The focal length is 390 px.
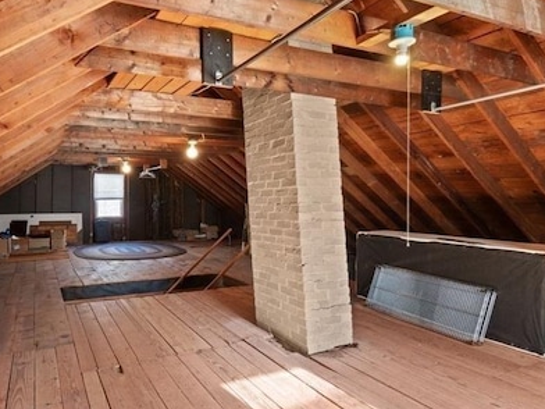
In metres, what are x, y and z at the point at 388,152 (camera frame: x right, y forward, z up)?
(1.38, 4.96, 0.64)

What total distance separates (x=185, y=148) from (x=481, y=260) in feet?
17.0

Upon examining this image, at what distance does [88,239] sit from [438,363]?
1040cm

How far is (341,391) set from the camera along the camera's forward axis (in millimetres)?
2588

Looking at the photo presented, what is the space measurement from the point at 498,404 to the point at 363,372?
78 centimetres

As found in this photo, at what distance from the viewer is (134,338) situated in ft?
11.0

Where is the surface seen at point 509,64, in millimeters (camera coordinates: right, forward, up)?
(1806, 3264, 1087)

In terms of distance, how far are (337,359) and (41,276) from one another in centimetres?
508

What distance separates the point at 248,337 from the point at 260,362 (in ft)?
1.73

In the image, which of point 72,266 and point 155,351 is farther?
point 72,266

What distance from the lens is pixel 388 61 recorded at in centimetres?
352

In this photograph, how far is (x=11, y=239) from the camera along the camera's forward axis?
299 inches

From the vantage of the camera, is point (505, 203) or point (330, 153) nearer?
point (330, 153)

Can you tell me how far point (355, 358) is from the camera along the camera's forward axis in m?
3.13

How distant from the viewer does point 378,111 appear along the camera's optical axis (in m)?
4.33

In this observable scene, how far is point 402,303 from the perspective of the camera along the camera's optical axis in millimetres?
4282

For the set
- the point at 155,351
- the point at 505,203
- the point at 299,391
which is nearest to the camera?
the point at 299,391

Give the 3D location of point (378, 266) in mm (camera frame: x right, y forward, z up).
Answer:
(1206, 4765, -719)

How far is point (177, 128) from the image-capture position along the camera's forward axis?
18.7 feet

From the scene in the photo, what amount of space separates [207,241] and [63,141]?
18.2 ft

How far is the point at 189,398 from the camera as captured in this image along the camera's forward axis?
2.39 metres

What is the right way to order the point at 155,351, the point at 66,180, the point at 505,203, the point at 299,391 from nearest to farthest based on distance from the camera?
the point at 299,391
the point at 155,351
the point at 505,203
the point at 66,180

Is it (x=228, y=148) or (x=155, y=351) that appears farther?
(x=228, y=148)
